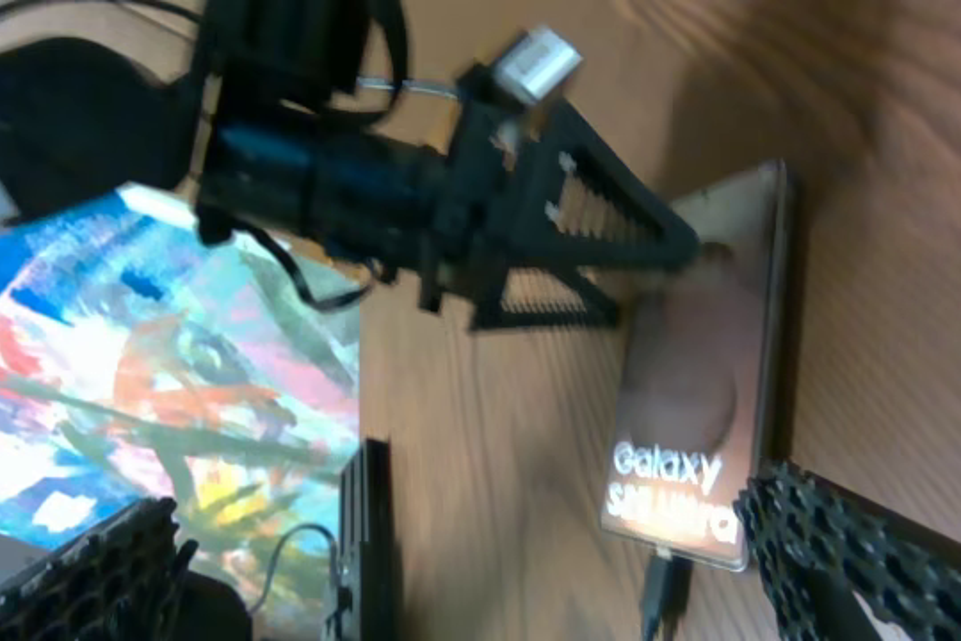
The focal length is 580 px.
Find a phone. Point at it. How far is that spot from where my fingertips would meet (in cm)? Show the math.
Where the fingertips would meet: at (438, 530), depth ≈ 9.5 cm
Phone: at (703, 348), depth ≈ 23.1 cm
Ahead = object depth - fingertip depth = 23.1 - 9.5 = 13.6 cm
Right of the fingertips ≈ 10.6 cm
Down from the fingertips ≈ -2.3 cm
Straight-line distance = √(ahead² + right² + down²) = √(13.6² + 10.6² + (-2.3)²) = 17.4 cm
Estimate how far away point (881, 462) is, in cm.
17.2
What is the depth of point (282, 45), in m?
0.214
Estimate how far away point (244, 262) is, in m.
0.842
